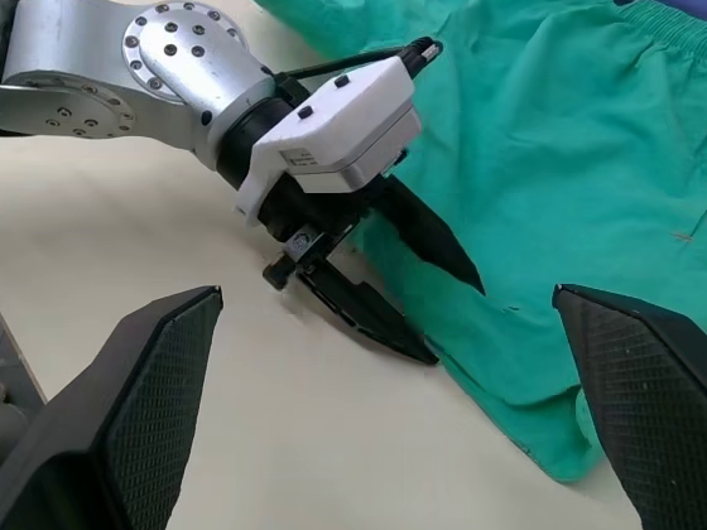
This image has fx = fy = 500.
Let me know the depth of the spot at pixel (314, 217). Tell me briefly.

The z-distance from the camera to the spot at pixel (314, 217) is 22.0 cm.

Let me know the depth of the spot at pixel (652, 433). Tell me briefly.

The z-distance from the camera to the spot at pixel (652, 433) is 7.4 cm.

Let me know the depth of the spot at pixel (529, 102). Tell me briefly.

The z-distance from the camera to the spot at pixel (529, 102) is 36.7 cm.

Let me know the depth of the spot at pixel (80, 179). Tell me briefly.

The z-distance from the camera to the spot at pixel (80, 179) is 30.9 cm.

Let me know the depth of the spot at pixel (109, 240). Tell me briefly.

The z-distance from the camera to the spot at pixel (109, 240) is 27.4 cm.

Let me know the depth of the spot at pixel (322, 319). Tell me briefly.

The z-distance from the camera to the spot at pixel (322, 319) is 24.3 cm.

